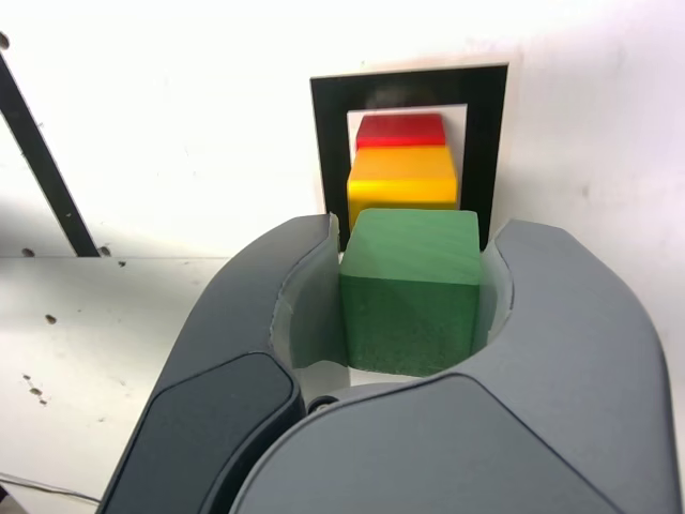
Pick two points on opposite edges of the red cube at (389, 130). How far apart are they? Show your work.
Physical size ≈ 4.0 cm
Opposite edges: (358, 133), (443, 127)
Size in the image = √((443 - 358)² + (133 - 127)²) = 85 px
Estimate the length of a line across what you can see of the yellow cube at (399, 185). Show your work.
Physical size ≈ 4.1 cm
Opposite edges: (347, 189), (456, 181)
Size in the image = √((456 - 347)² + (189 - 181)²) = 109 px
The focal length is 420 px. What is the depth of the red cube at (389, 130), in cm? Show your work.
Depth = focal length × physical size / size in the image = 420 × 4.0 / 85 = 19.8 cm
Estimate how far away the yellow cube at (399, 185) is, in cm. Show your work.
Depth = focal length × physical size / size in the image = 420 × 4.1 / 109 = 15.8 cm
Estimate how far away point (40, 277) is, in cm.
32.1
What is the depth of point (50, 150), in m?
0.258
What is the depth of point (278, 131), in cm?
23.2
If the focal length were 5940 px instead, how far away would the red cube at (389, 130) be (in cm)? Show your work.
Depth = focal length × physical size / size in the image = 5940 × 4.0 / 85 = 279.5 cm
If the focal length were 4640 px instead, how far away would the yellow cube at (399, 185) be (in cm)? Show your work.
Depth = focal length × physical size / size in the image = 4640 × 4.1 / 109 = 174.5 cm
